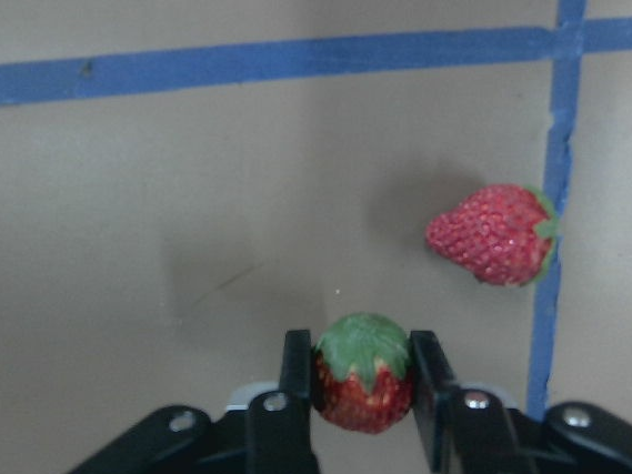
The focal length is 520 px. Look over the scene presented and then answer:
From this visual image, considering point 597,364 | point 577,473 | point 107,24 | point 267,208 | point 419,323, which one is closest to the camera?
point 577,473

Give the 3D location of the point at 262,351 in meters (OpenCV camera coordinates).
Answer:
(-0.017, 0.037, 0.167)

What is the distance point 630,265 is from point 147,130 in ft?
0.566

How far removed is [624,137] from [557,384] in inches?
3.72

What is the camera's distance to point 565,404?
0.109 metres

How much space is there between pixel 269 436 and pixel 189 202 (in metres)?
0.075

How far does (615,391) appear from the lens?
0.206 meters

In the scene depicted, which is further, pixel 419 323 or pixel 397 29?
pixel 419 323

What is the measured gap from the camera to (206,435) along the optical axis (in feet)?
0.349

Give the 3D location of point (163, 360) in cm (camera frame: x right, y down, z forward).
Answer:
(-4.7, 3.8, 16.1)

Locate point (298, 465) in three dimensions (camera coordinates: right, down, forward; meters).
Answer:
(-0.003, 0.037, 0.083)

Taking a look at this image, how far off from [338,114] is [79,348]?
10.2 centimetres

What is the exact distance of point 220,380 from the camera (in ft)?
0.547

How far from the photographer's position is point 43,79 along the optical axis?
0.131 metres

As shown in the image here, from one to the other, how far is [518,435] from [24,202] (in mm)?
132

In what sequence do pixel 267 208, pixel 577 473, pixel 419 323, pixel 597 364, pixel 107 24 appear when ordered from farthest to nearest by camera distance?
pixel 597 364
pixel 419 323
pixel 267 208
pixel 107 24
pixel 577 473

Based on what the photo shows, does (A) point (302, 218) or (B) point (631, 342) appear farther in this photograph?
(B) point (631, 342)

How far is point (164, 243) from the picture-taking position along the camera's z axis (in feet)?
0.492

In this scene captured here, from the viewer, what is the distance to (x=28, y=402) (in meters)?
0.156

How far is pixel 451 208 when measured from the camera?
0.545 ft

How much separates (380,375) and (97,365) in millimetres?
86

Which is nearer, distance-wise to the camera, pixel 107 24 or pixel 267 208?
pixel 107 24

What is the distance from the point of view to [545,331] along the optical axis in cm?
18.9
